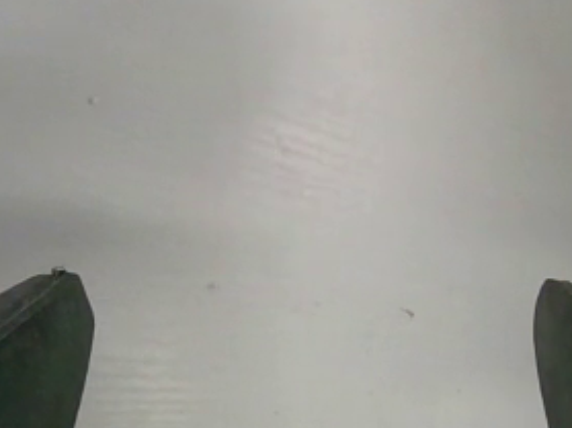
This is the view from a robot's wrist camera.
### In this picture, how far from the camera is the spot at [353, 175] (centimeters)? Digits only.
30.4

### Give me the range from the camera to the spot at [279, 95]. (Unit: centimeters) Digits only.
27.9

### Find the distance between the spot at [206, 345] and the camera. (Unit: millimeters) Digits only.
278

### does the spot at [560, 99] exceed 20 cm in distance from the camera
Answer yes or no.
yes

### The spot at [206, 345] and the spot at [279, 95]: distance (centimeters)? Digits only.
8.1

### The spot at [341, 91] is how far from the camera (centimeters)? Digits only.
29.4

